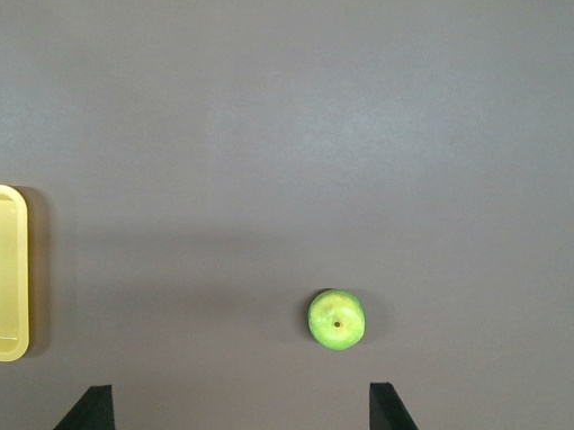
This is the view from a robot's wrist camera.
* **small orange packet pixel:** Not found
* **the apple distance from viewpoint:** 0.59 meters
